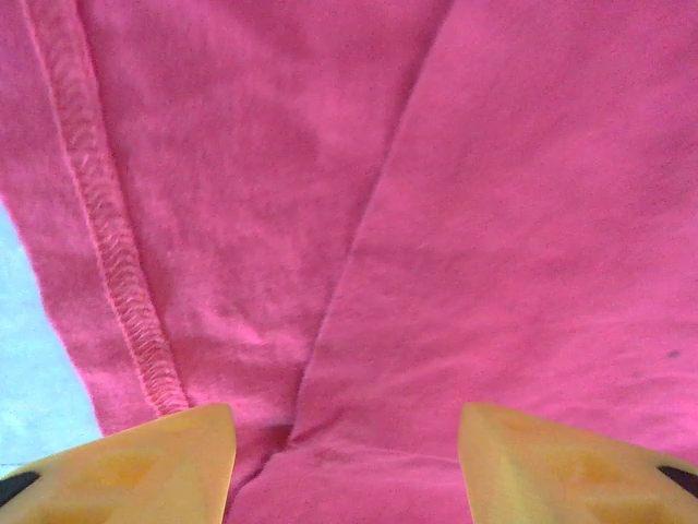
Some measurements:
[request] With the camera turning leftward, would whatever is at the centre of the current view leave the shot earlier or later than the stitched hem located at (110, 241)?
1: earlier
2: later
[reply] 1: earlier
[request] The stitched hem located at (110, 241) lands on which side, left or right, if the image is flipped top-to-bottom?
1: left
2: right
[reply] 1: left
